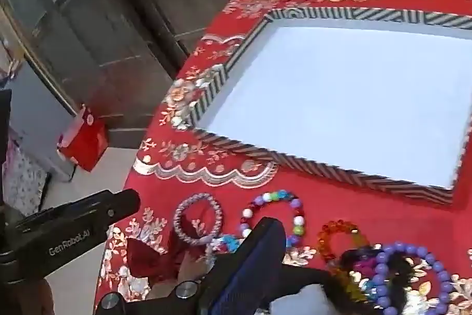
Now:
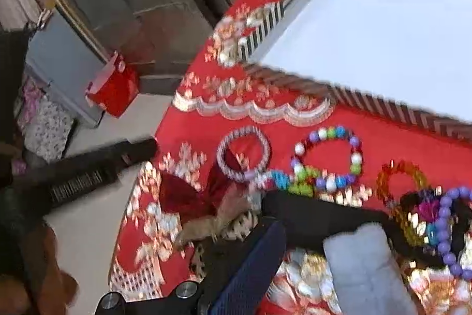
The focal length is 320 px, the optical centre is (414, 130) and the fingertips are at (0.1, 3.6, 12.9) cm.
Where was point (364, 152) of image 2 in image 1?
[305, 213]
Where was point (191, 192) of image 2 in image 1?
[155, 256]
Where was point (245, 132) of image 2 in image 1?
[198, 197]
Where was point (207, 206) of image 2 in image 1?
[170, 269]
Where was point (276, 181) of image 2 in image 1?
[228, 245]
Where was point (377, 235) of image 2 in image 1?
[320, 294]
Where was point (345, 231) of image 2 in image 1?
[289, 293]
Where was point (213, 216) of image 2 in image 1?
[177, 278]
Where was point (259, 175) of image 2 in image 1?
[213, 240]
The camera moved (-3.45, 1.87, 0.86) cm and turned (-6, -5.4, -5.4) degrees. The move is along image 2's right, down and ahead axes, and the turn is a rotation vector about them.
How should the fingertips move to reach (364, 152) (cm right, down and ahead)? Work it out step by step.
Match in image 1: (305, 213)
Lens distortion: too large to triangulate
Depth by eye ≈ 28.6 cm
Right of the camera = (x − centre x) × depth ÷ focal length = (364 − 414) × 28.6 ÷ 320 = -4.5 cm
Down from the camera = (y − centre y) × depth ÷ focal length = (152 − 130) × 28.6 ÷ 320 = 2.0 cm
From the fingertips = (right, down, depth) − fingertips = (-4.5, 2.0, 28.6) − (0.1, 3.6, 12.9) = (-4.6, -1.6, 15.7) cm
If I closed now, would that point be between the fingertips? no
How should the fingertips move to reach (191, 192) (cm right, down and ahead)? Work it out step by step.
Match in image 1: (155, 256)
Lens distortion: too large to triangulate
Depth by eye ≈ 26.0 cm
Right of the camera ≈ -22.4 cm
Down from the camera ≈ 6.3 cm
From the fingertips = (right, down, depth) − fingertips = (-22.4, 6.3, 26.0) − (0.1, 3.6, 12.9) = (-22.5, 2.7, 13.1) cm
If I closed now, would that point be between the fingertips? no
